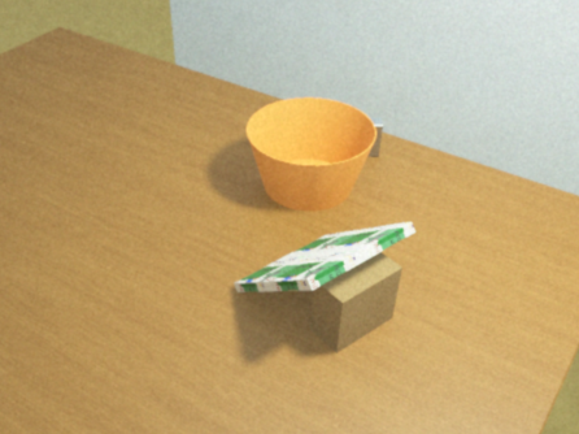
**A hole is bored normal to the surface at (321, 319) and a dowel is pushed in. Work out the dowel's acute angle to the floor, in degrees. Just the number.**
0

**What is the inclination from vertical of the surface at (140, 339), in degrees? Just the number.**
90

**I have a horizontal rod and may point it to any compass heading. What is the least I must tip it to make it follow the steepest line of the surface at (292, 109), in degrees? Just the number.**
75

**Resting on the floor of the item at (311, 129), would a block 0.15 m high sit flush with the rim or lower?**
No

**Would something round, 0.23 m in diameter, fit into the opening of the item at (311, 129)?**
No

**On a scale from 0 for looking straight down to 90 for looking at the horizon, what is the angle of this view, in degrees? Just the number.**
52

